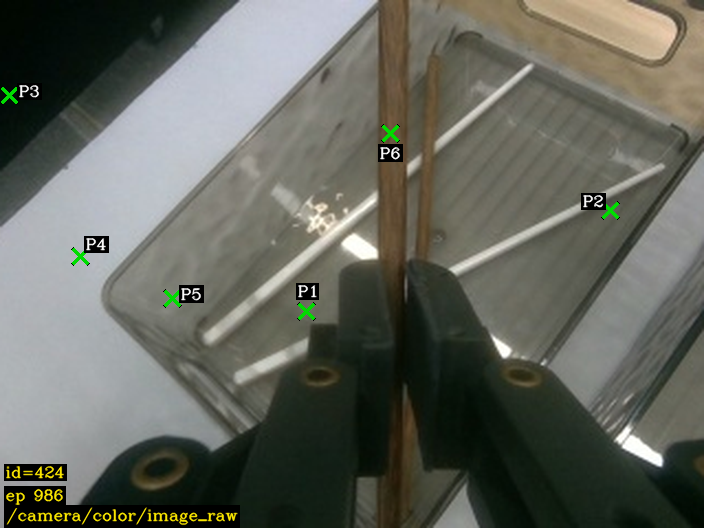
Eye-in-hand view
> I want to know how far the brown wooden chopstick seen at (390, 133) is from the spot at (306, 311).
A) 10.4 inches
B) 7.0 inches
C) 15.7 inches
B
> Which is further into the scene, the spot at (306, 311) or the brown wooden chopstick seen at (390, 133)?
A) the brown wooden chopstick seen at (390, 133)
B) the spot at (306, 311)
B
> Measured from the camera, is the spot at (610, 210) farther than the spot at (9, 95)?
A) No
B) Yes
A
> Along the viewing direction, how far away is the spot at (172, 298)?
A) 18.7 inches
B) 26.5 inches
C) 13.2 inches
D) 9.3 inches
D
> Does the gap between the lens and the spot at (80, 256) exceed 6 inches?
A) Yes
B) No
A
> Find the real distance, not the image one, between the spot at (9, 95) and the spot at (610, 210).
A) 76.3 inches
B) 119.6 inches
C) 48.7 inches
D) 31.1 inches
C
